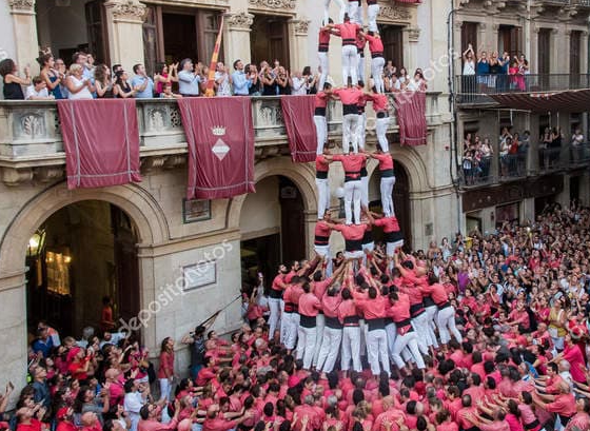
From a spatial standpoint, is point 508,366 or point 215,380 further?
point 215,380

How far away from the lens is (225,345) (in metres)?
15.1

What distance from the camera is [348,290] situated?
39.8 ft

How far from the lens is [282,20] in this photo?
58.6 feet

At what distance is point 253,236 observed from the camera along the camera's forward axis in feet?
60.7

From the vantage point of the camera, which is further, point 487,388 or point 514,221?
point 514,221

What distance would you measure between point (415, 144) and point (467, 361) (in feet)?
33.3

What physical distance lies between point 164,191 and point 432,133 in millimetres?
10355

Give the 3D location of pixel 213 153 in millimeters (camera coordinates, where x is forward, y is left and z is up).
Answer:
(14711, 1941, 1507)

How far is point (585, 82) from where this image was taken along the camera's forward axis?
26.1 m

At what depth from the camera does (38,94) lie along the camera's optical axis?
1281 centimetres

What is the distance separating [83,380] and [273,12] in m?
10.8

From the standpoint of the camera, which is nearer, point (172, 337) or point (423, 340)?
point (423, 340)

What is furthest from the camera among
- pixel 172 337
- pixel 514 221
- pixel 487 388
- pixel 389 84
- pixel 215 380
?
pixel 514 221

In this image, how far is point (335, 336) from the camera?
12330mm

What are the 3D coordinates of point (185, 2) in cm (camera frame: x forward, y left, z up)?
(1560, 280, 550)

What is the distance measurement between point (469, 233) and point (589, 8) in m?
12.2

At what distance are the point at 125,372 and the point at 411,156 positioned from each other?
1201 centimetres

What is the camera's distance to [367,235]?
1351 centimetres

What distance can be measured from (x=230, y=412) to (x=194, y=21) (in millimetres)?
11124

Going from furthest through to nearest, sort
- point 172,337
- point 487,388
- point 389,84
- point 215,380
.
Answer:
point 389,84 > point 172,337 > point 215,380 > point 487,388

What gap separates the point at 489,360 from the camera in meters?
10.8

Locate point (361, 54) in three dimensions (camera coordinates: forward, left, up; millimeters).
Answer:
(13667, -1545, 3724)
